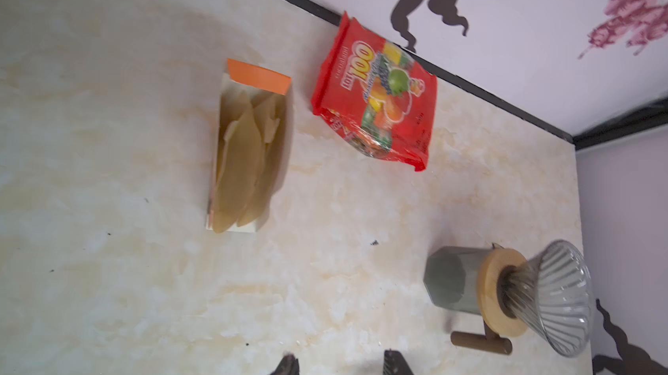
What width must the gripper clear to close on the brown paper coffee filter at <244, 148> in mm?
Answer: That'd be about 30 mm.
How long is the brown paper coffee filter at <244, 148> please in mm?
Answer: 112 mm.
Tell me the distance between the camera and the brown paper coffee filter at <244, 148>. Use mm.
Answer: The depth is 227 mm.
